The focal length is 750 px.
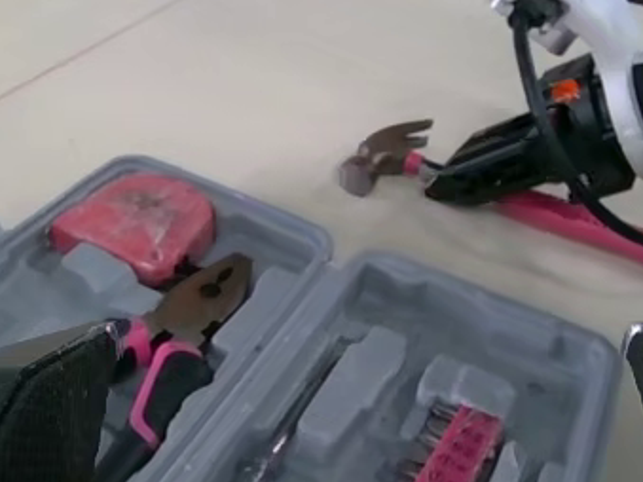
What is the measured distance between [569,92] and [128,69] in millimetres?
267

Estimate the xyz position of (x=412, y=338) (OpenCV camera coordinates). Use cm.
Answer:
(3.7, 4.0, 30.2)

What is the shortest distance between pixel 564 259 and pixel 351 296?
0.415 feet

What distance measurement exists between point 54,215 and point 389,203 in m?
0.165

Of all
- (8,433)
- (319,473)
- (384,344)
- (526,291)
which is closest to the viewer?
(8,433)

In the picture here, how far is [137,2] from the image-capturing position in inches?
21.52

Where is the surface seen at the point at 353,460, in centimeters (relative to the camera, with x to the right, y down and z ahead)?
(1.1, 7.5, 25.4)

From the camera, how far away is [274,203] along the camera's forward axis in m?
0.374

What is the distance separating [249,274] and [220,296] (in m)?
0.020

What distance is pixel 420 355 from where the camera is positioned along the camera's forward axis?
0.295m

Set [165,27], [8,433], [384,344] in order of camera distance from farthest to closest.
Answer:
[165,27], [384,344], [8,433]

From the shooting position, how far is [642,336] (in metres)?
0.102

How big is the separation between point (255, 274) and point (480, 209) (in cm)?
13.9

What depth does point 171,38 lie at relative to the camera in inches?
19.94

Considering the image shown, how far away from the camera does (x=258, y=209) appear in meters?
0.338

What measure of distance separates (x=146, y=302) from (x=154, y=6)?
12.67 inches

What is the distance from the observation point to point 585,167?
0.346 m

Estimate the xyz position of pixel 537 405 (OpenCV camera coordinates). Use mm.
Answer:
(83, 63, 285)

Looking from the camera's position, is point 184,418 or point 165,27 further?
point 165,27

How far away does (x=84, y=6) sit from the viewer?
0.530 metres

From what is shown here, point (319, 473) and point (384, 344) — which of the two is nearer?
point (319, 473)

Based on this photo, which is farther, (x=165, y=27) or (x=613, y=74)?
(x=165, y=27)

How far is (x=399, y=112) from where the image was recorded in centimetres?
46.3
